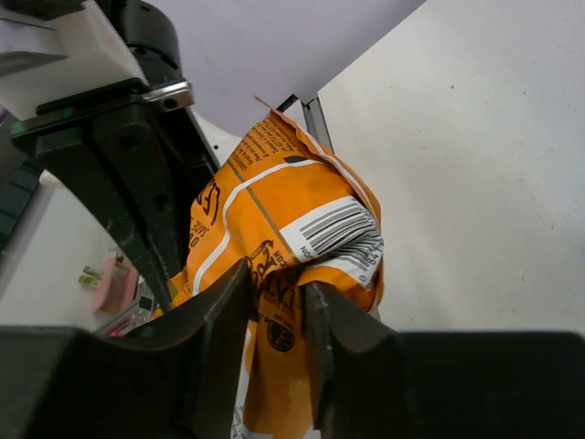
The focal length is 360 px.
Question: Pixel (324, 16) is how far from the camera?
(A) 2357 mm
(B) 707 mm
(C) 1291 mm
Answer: (B) 707 mm

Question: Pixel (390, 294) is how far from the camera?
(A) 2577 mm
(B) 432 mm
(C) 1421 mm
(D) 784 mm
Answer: (B) 432 mm

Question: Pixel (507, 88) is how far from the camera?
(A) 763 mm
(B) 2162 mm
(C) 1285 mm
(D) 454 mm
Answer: (D) 454 mm

